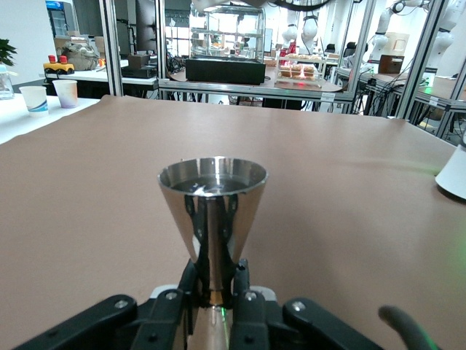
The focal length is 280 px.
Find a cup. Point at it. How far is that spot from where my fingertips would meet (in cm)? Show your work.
Where the fingertips would meet: at (217, 285), depth ≈ 16.4 cm
Cup: at (65, 87), depth ≈ 97.2 cm
Ahead = object depth - fingertip depth = 97.2 - 16.4 = 80.8 cm
Right of the fingertips ≈ -57.8 cm
Down from the fingertips ≈ -37.6 cm
Total distance = √(ahead² + right² + down²) = √(80.8² + (-57.8)² + (-37.6)²) = 106.2 cm
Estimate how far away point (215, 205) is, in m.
0.101
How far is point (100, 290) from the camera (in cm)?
29.4
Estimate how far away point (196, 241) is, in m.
0.112
